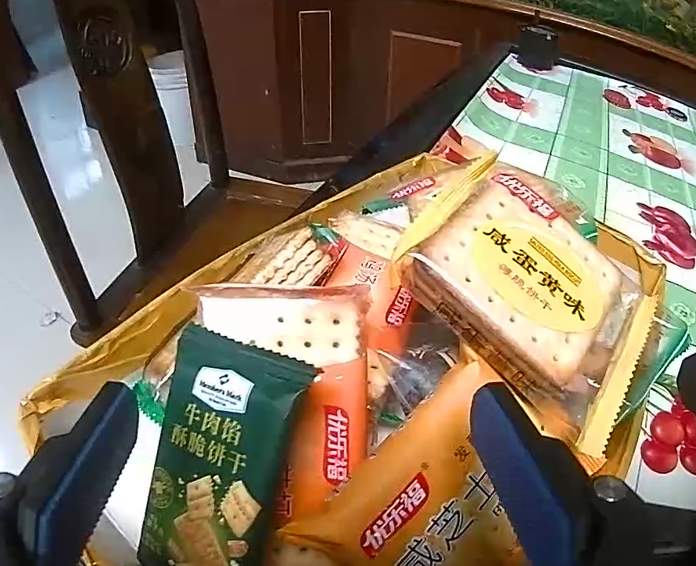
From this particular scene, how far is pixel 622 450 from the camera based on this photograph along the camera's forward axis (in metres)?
0.152

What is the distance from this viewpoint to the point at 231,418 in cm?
12.9

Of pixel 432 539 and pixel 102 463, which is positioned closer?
pixel 102 463

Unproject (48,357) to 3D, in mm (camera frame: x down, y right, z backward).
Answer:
(206, -783, -1085)

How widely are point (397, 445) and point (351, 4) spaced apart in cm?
147.1

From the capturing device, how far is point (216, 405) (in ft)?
0.432

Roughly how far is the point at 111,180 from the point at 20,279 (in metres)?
0.609

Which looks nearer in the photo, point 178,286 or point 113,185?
point 178,286

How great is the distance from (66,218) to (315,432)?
1.748 meters

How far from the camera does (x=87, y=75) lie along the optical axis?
0.475 meters

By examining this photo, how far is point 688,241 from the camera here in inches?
13.04

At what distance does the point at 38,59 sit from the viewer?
2855 mm

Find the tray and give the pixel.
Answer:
(50, 395)

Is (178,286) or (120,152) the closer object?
(178,286)

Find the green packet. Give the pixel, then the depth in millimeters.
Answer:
(222, 481), 126 millimeters

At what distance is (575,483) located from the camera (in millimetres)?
76

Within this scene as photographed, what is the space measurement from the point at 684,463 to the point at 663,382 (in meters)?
0.053

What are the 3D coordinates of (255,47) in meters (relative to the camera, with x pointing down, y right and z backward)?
(-0.737, -0.280, -1.361)

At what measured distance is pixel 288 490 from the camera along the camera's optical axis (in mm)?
140
